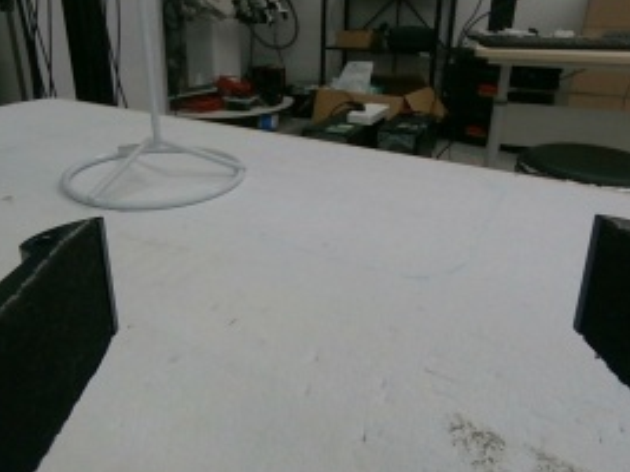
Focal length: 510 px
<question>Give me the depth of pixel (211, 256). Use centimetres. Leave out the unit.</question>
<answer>28</answer>
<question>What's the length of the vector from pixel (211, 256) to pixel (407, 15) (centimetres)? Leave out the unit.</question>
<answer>316</answer>
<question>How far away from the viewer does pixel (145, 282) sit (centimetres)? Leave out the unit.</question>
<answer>25</answer>
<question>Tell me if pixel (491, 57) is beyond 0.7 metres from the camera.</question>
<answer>Yes.</answer>
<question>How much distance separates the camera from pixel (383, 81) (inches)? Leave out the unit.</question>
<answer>107</answer>
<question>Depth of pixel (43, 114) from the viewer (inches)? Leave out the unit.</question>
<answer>22</answer>
